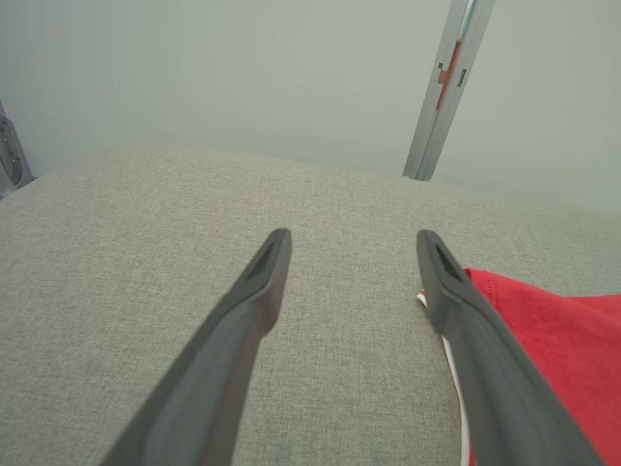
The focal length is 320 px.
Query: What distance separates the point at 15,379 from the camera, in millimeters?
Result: The depth is 187 mm.
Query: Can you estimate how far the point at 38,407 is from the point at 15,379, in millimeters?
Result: Somewhere around 26 mm.
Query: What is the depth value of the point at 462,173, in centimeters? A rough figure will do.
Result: Its depth is about 74 cm.
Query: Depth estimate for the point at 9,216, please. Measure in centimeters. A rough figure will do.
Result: 31 cm.
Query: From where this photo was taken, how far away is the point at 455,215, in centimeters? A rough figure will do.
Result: I'd say 36 cm.
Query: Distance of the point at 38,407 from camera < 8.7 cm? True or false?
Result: False
